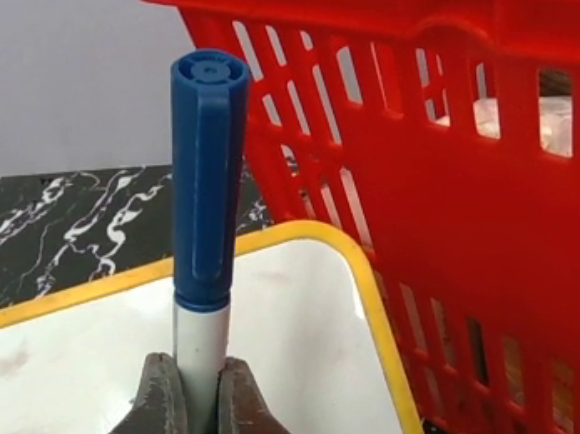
> Estimate the true distance between the blue marker seen at <209, 187> and the spot at <477, 391>. (Unit: metres) Round it.
0.19 metres
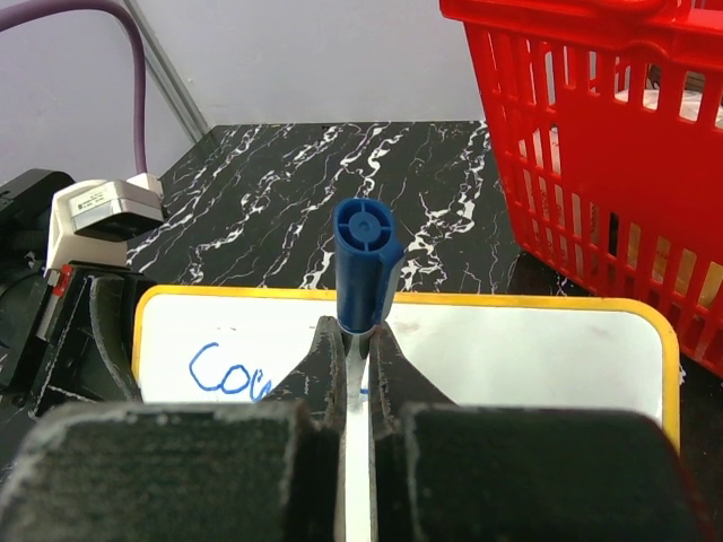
> Estimate the true distance between the marker seen at <364, 271> and the spot at <5, 234>. (Unit: metres) Round it.
0.32 metres
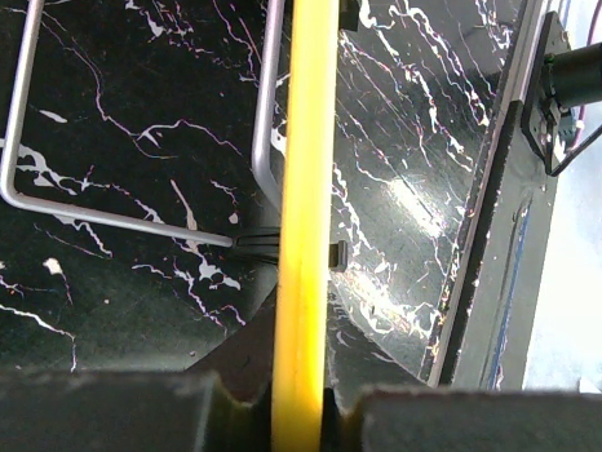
> Estimate the true distance between the spot at <465, 45> and the spot at <399, 101>. (Unit: metres) Round it.
0.13 metres
